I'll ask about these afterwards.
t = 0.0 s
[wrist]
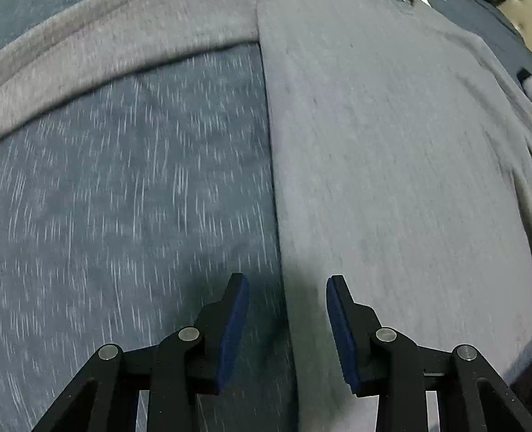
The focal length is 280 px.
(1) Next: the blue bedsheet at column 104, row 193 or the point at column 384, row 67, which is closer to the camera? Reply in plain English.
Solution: I'd say the blue bedsheet at column 104, row 193.
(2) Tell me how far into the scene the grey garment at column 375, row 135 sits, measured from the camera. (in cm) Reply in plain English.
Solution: 23.3 cm from the camera.
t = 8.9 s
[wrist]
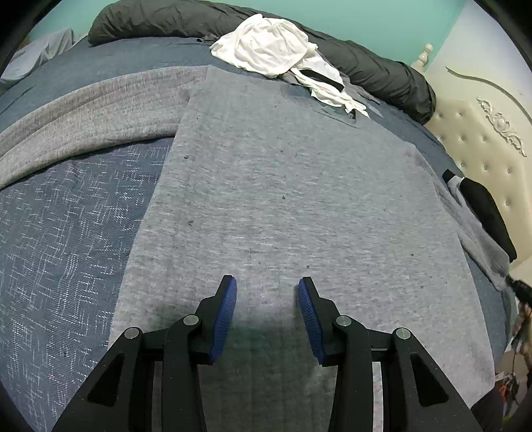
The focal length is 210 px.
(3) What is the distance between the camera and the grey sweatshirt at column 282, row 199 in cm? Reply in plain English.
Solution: About 16.9 cm from the camera.
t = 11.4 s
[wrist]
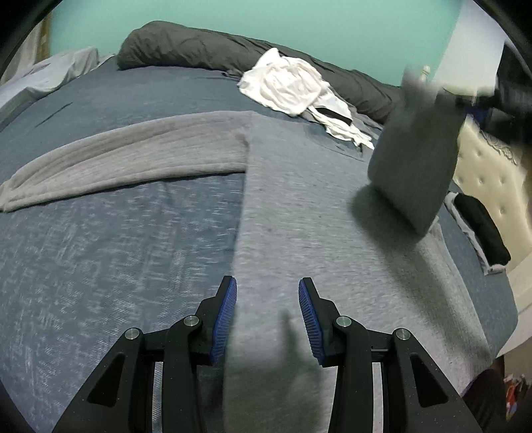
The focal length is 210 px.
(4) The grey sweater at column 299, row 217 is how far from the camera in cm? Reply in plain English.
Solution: The depth is 25.3 cm.
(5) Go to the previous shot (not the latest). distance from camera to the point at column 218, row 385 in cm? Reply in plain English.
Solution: About 8.0 cm from the camera.
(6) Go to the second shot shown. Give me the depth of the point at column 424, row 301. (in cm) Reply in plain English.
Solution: Somewhere near 16.2 cm.
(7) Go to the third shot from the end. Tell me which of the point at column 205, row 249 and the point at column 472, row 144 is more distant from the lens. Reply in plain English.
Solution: The point at column 472, row 144.
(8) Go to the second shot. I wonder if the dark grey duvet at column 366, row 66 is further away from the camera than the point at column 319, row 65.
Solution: yes
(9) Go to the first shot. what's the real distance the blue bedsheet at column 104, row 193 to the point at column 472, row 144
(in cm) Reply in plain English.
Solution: Close to 39.7 cm.
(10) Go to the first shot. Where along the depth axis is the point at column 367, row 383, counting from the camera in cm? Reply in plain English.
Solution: The camera is 6.4 cm from the point at column 367, row 383.
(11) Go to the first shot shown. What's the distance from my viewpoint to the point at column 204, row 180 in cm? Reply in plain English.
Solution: About 19.7 cm.
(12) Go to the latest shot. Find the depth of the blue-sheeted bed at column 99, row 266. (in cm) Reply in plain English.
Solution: The camera is 14.7 cm from the blue-sheeted bed at column 99, row 266.
